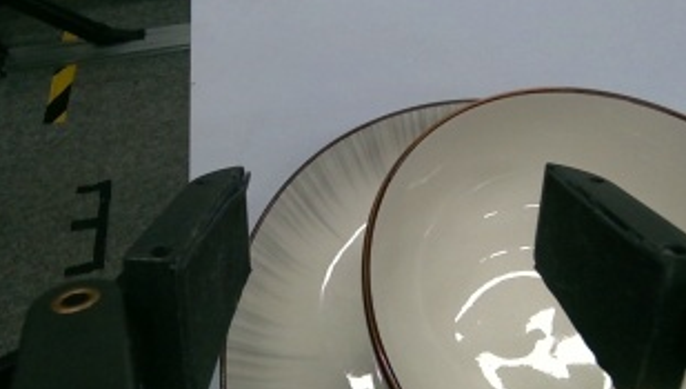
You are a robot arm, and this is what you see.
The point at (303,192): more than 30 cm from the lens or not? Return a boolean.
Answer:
False
